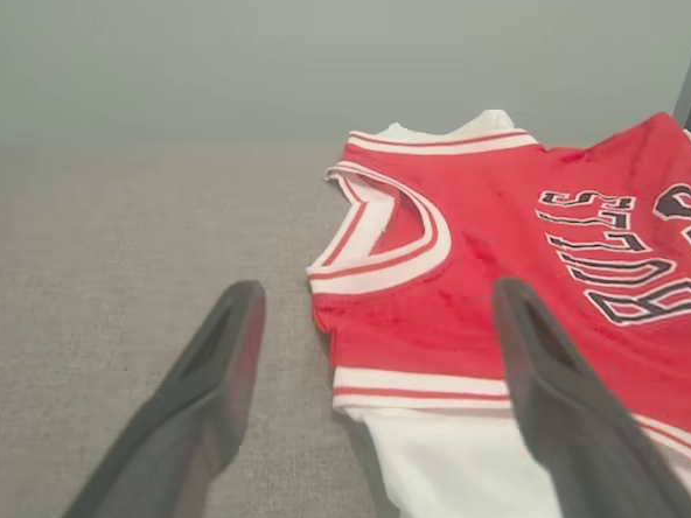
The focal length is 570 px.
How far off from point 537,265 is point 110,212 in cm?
24.9

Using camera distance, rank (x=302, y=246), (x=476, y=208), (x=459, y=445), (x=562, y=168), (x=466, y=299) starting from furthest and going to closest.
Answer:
1. (x=562, y=168)
2. (x=476, y=208)
3. (x=302, y=246)
4. (x=466, y=299)
5. (x=459, y=445)

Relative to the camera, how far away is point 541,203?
36.9 centimetres

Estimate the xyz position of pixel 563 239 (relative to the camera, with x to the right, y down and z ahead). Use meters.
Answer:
(0.126, -0.011, 0.326)

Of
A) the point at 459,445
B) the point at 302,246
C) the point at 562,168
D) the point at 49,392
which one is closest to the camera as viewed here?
the point at 459,445

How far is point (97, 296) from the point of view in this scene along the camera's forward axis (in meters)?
0.280

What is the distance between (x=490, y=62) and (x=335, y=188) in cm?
45.8

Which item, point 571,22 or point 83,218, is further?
point 571,22

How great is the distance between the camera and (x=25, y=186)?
0.385m

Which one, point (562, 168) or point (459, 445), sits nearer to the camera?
point (459, 445)

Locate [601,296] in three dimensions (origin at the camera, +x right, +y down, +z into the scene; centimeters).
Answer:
(12.9, 1.9, 28.2)

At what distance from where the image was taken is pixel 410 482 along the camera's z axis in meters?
0.184

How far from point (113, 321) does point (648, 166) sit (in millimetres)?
363

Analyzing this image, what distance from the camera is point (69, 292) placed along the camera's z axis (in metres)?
0.283

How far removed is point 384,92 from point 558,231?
18.67 inches

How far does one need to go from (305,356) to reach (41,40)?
2.092 ft

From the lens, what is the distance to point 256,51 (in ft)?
2.357

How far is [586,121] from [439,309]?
2.117ft

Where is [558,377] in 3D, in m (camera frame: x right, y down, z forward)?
(0.030, 0.017, 0.079)

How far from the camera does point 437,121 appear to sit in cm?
78.1

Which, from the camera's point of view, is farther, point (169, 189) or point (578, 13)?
point (578, 13)

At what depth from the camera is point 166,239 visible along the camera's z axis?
323mm

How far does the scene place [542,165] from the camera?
42.1 centimetres
